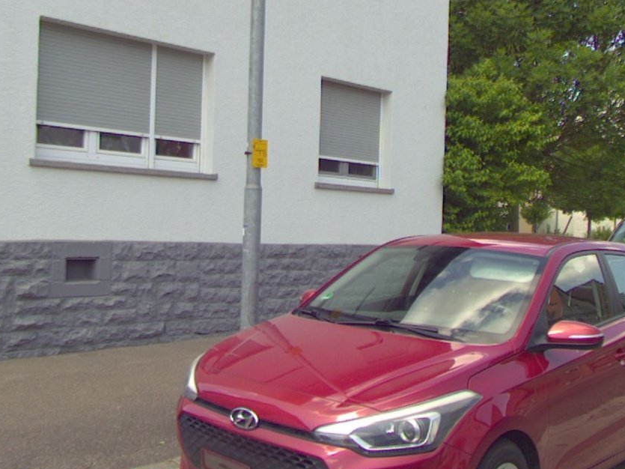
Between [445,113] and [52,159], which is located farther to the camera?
[445,113]

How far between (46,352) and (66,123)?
2.25 meters

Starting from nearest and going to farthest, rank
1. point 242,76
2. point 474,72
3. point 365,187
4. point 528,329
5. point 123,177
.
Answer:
point 528,329, point 123,177, point 242,76, point 365,187, point 474,72

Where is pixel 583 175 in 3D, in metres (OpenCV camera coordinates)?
(4.84, -1.03, 14.00)

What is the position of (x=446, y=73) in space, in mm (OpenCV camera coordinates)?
(2024, -2371, 11695)

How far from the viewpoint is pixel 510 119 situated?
472 inches

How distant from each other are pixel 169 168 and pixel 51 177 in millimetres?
1396

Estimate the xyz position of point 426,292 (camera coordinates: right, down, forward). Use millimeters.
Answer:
(792, 396, 5381)

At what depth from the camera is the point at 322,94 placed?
9.85 m

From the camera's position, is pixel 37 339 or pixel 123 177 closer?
pixel 37 339

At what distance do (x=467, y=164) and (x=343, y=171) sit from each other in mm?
2386

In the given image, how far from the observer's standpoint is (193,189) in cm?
837

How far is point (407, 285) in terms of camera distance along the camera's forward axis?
548 cm

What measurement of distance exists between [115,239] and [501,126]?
22.1 ft

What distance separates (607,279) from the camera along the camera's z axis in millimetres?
4577

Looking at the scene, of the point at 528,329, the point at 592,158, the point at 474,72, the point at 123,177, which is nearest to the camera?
the point at 528,329

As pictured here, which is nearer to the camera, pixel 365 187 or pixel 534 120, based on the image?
pixel 365 187

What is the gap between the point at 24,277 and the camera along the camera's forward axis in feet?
22.7

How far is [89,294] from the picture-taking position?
742 centimetres

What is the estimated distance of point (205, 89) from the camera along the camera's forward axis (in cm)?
864

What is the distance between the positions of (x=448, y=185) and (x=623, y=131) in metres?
3.47

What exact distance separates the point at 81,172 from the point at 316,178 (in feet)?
11.2

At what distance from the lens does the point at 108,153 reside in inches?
308
